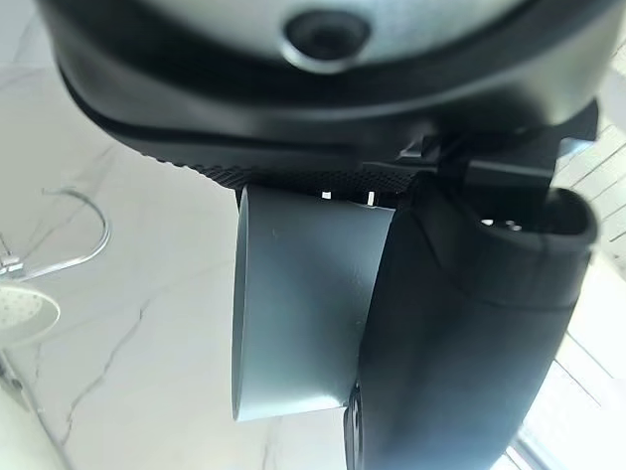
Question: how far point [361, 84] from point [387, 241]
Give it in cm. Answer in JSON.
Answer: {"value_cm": 3.7}

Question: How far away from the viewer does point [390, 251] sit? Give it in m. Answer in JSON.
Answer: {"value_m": 0.070}

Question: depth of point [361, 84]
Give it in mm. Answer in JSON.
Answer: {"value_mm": 47}

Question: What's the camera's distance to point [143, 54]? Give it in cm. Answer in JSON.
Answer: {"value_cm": 4.6}

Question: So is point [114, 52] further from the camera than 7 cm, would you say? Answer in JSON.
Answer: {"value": false}

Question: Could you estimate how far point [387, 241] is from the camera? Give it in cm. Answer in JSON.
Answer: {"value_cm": 7.2}

